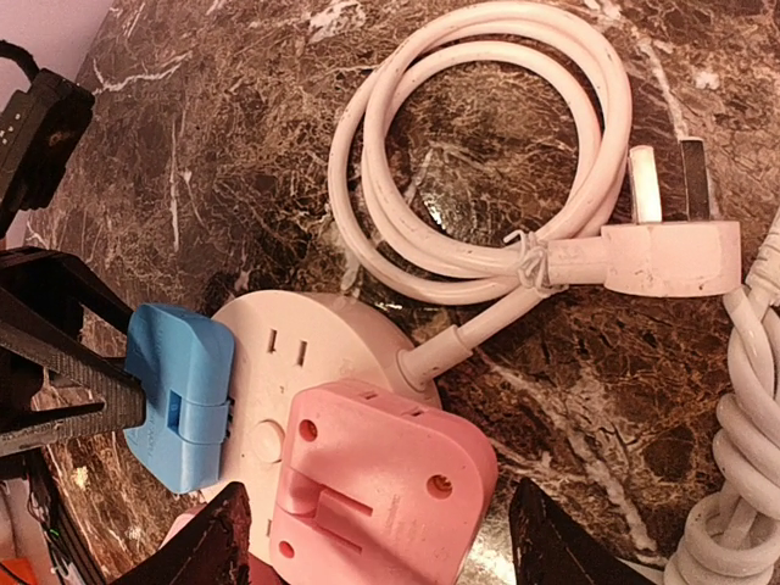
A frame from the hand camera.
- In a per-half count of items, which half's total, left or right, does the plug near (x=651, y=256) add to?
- Right
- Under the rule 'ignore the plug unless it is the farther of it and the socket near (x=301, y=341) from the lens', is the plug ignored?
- Yes
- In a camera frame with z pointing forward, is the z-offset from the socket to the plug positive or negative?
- Negative
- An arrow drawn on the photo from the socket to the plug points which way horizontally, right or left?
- Right
